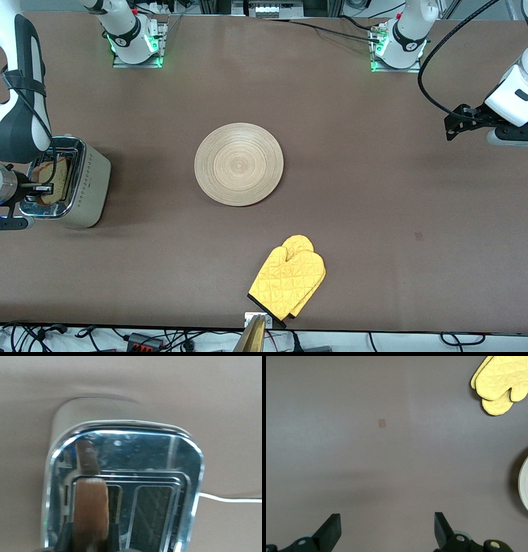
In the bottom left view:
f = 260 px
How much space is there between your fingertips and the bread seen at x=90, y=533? roughly 28 mm
